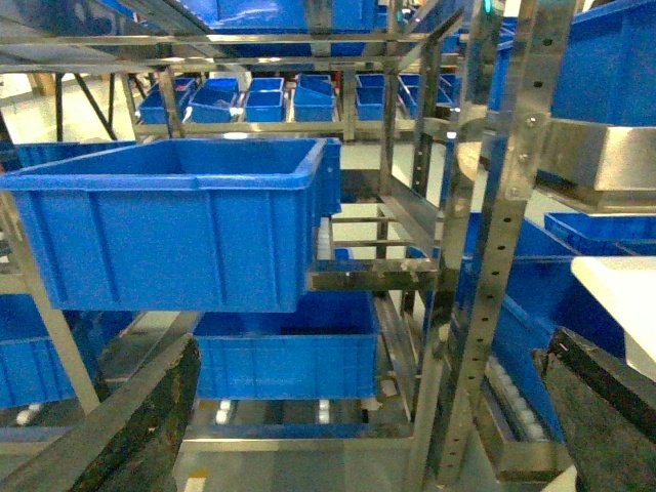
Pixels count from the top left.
Give the pixel coordinates of a smaller blue bin. (Use "skip" if it's out of view.)
Answer: 287,354
Guess how far the spot at pixel 133,299 is from the lens.
Answer: 19.8 inches
Camera-wise, the spot at pixel 493,212 or the spot at pixel 226,474, which is closer?
Answer: The spot at pixel 493,212
I'm wondering how far the spot at pixel 322,400 is from the big blue bin at 175,232. (Use "skip" if it's out of view.)
Answer: 23.9 inches
